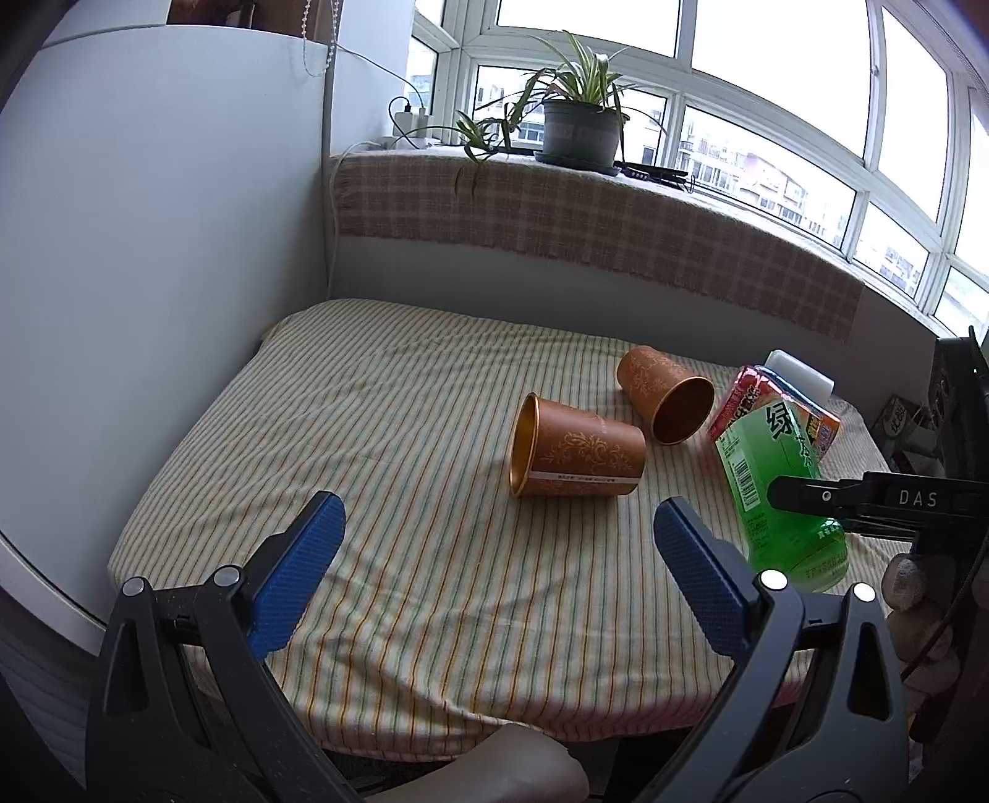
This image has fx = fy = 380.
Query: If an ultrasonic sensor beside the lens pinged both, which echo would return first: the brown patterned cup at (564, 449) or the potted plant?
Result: The brown patterned cup
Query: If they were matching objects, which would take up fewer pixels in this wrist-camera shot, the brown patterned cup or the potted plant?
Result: The potted plant
